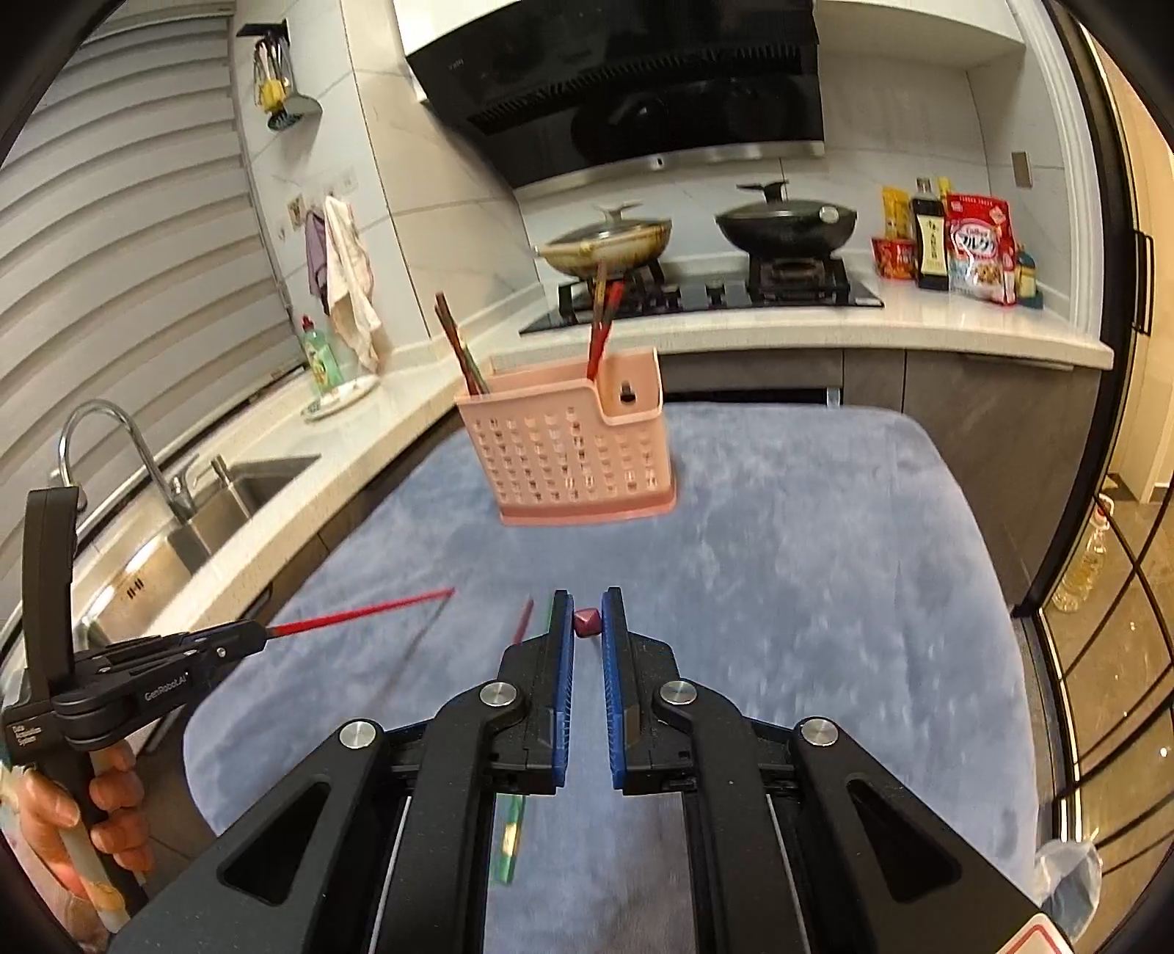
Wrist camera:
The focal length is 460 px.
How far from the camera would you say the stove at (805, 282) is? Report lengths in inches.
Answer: ~32.3 inches
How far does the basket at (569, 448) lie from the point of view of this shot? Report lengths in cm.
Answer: ~40.9 centimeters
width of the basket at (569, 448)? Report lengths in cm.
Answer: ~18.1 centimeters
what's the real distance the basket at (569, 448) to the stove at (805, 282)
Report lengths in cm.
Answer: ~75.4 centimeters
